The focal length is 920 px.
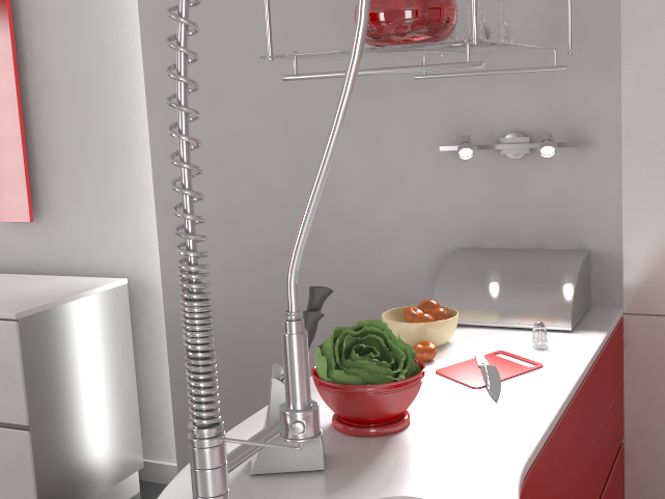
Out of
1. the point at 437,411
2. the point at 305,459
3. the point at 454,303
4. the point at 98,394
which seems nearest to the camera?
the point at 305,459

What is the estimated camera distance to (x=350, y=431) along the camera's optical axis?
1.81 meters

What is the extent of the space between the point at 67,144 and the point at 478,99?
5.94 ft

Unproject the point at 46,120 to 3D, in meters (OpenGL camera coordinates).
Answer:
(-1.18, 0.53, -3.79)

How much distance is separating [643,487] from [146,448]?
203cm

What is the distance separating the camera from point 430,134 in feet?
9.45

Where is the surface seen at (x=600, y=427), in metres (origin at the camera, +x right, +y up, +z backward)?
(0.69, -0.46, -2.37)

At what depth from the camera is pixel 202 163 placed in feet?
10.7

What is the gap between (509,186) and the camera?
9.19 ft

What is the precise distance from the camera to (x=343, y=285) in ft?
10.2

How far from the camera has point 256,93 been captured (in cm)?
312

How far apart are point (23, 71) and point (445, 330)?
2.33 m

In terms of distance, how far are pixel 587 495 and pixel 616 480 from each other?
489 mm

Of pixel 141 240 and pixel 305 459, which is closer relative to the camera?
pixel 305 459

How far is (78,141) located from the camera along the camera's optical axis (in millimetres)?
3737

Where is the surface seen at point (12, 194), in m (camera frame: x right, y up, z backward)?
(-1.34, 0.23, -3.85)

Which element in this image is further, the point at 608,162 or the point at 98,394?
the point at 98,394

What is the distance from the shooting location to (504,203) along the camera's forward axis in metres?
2.82

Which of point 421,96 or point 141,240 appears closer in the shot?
point 421,96

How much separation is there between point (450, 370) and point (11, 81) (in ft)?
8.00

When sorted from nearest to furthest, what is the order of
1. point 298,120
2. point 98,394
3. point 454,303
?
point 454,303
point 298,120
point 98,394

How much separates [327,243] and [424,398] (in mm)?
1164

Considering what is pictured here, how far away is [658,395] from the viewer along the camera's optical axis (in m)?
2.72
